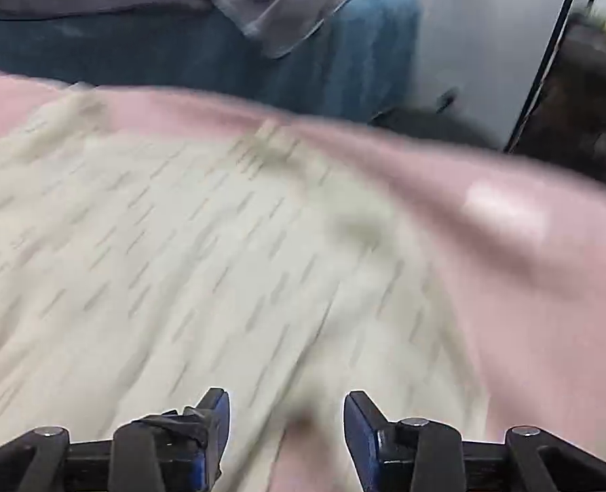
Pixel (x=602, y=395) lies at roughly 0.201 meters from the camera.
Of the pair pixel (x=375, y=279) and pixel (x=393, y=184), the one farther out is pixel (x=393, y=184).
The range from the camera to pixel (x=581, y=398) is 0.205 meters.
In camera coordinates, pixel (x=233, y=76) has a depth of 0.870 meters.
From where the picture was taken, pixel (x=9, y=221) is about 0.307 meters away.
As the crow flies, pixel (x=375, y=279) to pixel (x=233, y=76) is 0.678 meters.
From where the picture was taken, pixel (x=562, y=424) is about 0.198 meters away.
